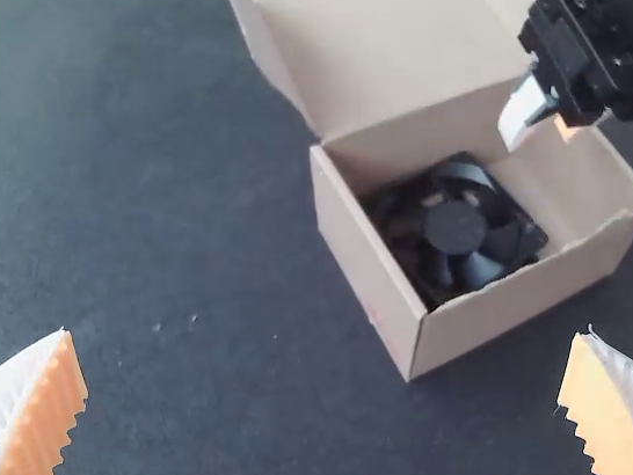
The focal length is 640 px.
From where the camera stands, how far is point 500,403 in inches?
14.49

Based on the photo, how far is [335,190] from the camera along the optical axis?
0.356 m

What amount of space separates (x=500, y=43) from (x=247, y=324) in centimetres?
25.4

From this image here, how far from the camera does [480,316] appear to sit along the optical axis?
1.119 ft

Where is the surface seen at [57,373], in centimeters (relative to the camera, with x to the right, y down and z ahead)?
(-5.1, 2.7, 11.4)

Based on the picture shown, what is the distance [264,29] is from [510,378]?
0.260 metres

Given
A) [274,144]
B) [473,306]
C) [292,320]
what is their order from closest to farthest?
[473,306] → [292,320] → [274,144]

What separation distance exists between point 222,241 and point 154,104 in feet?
0.529

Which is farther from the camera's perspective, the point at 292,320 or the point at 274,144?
the point at 274,144

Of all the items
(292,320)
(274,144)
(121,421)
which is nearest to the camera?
(121,421)

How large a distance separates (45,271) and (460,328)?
29.8cm

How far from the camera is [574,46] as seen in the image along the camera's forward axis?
0.827 ft

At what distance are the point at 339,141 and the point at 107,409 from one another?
0.221 meters

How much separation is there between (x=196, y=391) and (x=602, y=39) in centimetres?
30.5

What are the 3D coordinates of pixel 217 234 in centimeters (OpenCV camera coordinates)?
(-7.0, -0.2, 44.8)

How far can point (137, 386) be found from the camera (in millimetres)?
386

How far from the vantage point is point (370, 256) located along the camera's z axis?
0.345m

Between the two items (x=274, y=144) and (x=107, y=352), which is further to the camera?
(x=274, y=144)

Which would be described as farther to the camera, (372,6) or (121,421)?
(372,6)

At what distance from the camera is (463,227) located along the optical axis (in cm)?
37.6

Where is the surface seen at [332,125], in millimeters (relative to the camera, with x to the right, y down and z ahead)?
(9, -65, 367)

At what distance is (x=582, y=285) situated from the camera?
15.63 inches

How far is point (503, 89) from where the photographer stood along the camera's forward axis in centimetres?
39.5
